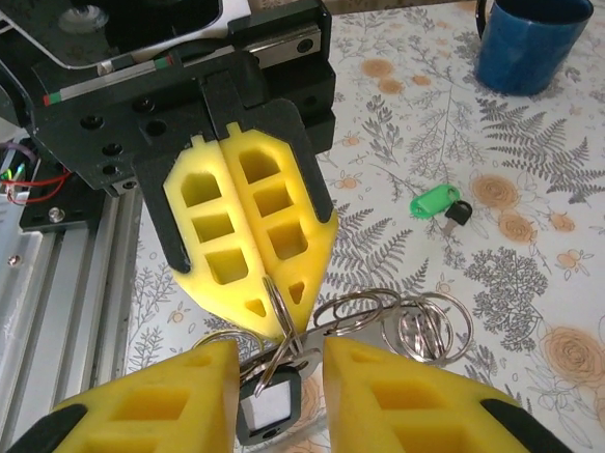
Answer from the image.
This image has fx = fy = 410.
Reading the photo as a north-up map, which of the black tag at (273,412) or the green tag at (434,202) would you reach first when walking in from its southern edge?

The black tag

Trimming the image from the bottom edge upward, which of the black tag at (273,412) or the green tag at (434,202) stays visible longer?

The green tag

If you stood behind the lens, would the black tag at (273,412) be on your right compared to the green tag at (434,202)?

No

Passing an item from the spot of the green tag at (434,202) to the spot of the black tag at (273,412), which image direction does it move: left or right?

Left

